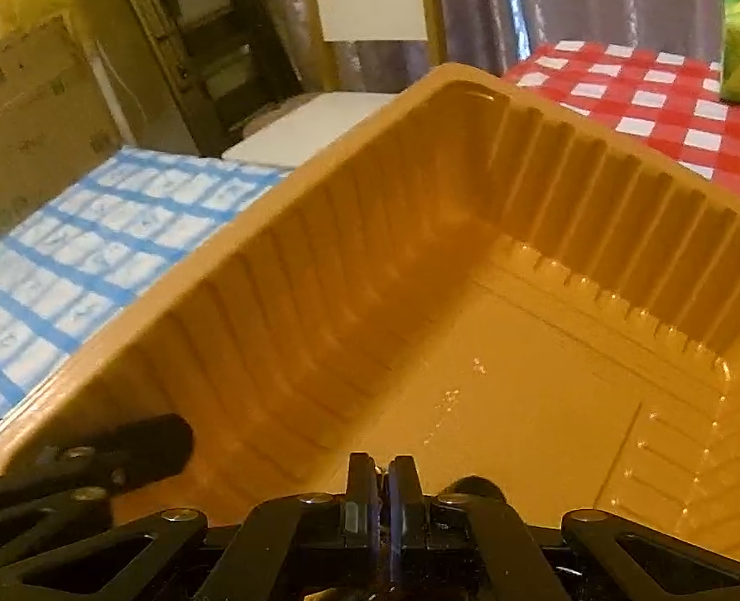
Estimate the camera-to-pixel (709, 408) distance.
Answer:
9.4 inches.
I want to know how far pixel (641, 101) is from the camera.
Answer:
18.3 inches.
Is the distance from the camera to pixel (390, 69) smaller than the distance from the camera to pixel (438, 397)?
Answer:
No.
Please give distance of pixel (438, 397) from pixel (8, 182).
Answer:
52.8 inches.
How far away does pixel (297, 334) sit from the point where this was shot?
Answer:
9.0 inches.
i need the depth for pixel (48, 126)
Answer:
50.0 inches.
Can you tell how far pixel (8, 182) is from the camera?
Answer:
48.3 inches.
